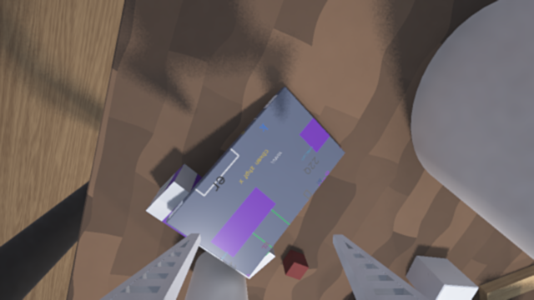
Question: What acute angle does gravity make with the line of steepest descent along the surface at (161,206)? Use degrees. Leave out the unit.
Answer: 90

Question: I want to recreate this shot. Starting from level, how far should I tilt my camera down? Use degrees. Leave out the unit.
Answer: 70

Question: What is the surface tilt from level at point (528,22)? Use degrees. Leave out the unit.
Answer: 81

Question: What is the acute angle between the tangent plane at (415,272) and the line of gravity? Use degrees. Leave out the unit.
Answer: 0

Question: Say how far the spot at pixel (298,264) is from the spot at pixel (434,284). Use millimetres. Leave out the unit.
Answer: 151

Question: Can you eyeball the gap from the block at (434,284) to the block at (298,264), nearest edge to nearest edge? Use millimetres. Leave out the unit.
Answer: 138

